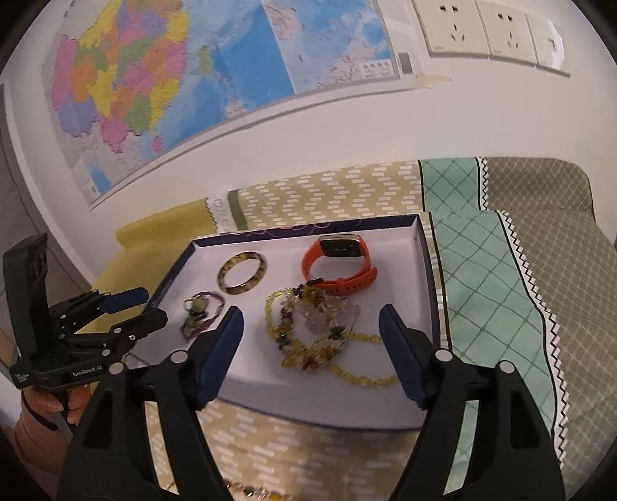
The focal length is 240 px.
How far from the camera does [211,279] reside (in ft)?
0.907

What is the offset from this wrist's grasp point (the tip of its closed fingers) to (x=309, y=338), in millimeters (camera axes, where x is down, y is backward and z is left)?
(35, -49, 3)

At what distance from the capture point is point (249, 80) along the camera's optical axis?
253mm

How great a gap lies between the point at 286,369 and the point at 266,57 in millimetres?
348

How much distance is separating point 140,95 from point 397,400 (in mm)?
540

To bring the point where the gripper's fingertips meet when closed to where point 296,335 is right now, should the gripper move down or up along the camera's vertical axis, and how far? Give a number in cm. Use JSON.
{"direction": "down", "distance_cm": 3.6}

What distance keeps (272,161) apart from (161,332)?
0.921 ft

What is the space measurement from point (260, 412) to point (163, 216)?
0.458m

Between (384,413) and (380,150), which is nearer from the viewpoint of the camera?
(384,413)

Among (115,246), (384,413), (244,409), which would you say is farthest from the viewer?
(115,246)

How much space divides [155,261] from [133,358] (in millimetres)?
215

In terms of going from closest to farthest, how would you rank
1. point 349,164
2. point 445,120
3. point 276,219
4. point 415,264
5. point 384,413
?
point 384,413
point 415,264
point 445,120
point 349,164
point 276,219

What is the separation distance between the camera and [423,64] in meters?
0.196

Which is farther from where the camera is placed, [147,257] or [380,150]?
[147,257]

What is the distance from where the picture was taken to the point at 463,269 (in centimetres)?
18.0

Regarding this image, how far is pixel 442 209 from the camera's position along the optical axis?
285mm

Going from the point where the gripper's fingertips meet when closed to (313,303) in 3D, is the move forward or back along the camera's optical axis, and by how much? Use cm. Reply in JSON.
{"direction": "forward", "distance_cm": 5.7}

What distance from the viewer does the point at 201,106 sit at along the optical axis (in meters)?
0.287

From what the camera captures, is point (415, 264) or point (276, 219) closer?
point (415, 264)

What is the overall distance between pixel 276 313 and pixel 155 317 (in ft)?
0.365

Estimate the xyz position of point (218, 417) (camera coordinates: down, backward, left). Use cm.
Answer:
(13.8, -14.6, 7.5)

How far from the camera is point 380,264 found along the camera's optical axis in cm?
21.9

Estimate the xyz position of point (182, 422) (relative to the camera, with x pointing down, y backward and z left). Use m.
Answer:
(0.046, -0.043, 0.034)

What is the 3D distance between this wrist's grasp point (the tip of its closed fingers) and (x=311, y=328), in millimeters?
56

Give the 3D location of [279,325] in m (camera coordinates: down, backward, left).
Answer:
(0.065, -0.191, 0.026)

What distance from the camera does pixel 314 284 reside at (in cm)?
20.1

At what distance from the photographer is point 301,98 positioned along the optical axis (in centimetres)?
26.3
